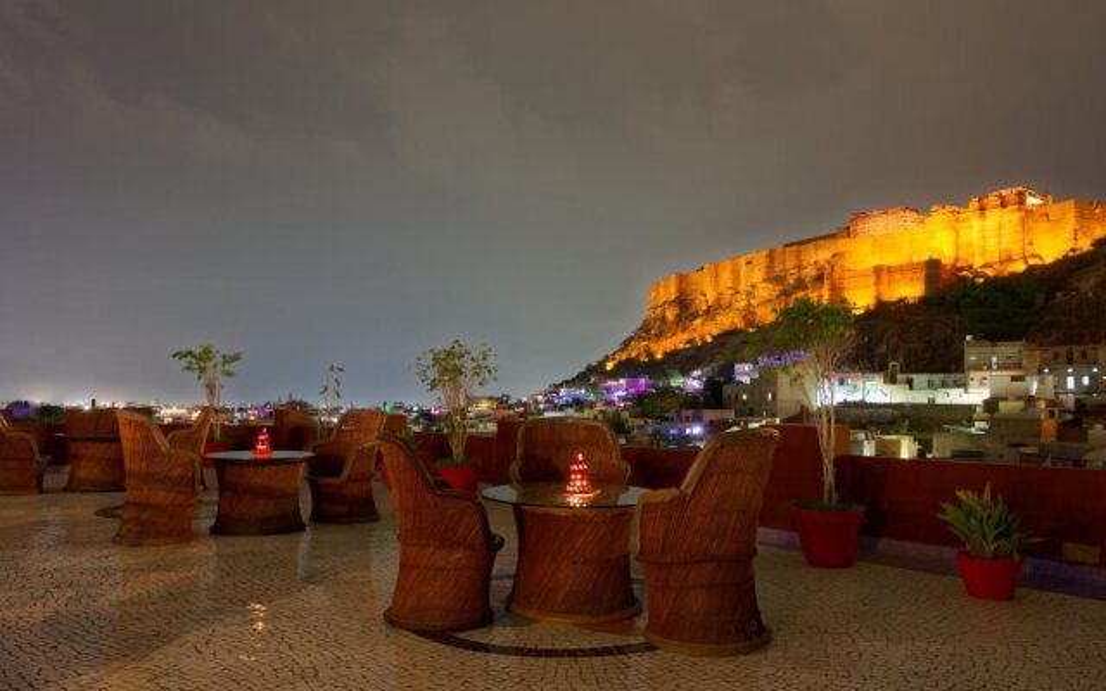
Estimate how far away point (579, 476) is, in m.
4.48
